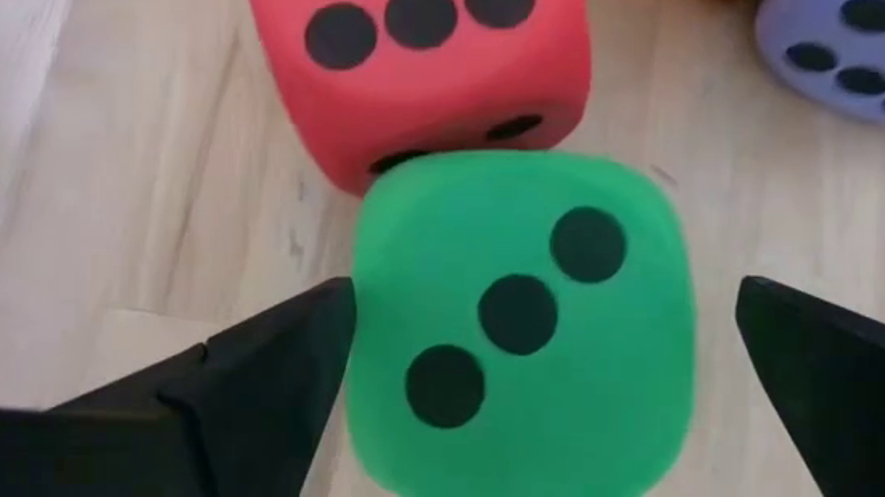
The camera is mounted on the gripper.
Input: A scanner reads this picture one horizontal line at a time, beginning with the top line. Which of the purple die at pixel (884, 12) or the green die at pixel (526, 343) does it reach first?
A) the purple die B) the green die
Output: A)
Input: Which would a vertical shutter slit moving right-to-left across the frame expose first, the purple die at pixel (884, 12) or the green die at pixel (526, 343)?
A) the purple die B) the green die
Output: A)
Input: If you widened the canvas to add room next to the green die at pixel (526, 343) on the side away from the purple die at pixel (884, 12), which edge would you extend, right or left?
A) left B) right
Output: A)
